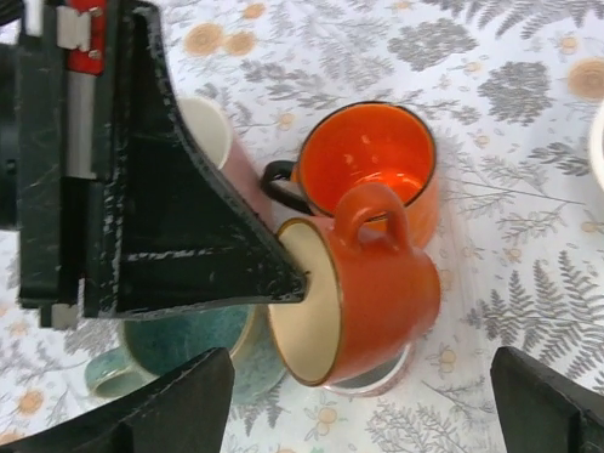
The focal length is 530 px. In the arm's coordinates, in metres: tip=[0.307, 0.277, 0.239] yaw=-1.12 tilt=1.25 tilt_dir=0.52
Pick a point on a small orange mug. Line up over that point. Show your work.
Small orange mug: pixel (368, 307)
Spot straight below the gripper: (431, 439)
Error right in the picture ≈ -0.003 m
Error up in the picture ≈ 0.026 m
Picture right, in the arm's axes = (cos(yaw), sin(yaw)) = (cos(-1.12), sin(-1.12)) = (0.436, -0.900)
Picture up, in the arm's axes = (-sin(yaw), cos(yaw)) = (0.900, 0.436)
Move = error right · picture right + error up · picture up = -0.003 · (0.436, -0.900) + 0.026 · (0.900, 0.436) = (0.022, 0.014) m
Goal = tip + move = (0.307, 0.277) + (0.022, 0.014) = (0.329, 0.291) m
Length of the move = √(0.022² + 0.014²) = 0.026 m
Lined up to begin with (within 0.02 m)? 0.026 ≥ 0.02, so no
